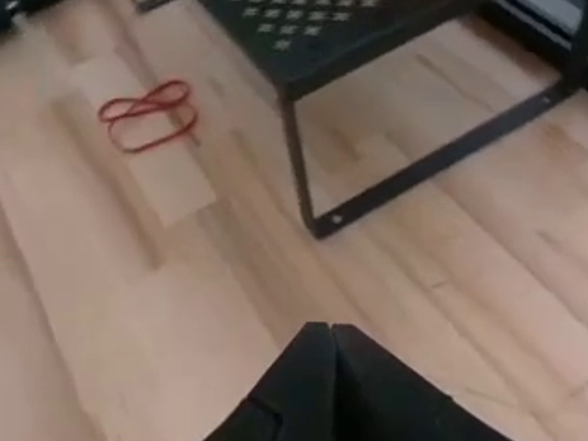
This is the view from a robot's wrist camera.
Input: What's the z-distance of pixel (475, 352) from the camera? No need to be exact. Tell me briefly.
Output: Along the camera's viewing axis, pixel (475, 352) is 32 cm out.
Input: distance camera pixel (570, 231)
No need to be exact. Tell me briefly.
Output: The distance between the lens and pixel (570, 231) is 36 cm.
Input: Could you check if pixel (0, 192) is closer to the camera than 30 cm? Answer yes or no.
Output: no
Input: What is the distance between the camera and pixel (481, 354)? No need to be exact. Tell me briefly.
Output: The depth at pixel (481, 354) is 32 cm.
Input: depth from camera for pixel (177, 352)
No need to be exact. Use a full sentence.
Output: From the viewpoint of this photo, pixel (177, 352) is 35 cm away.
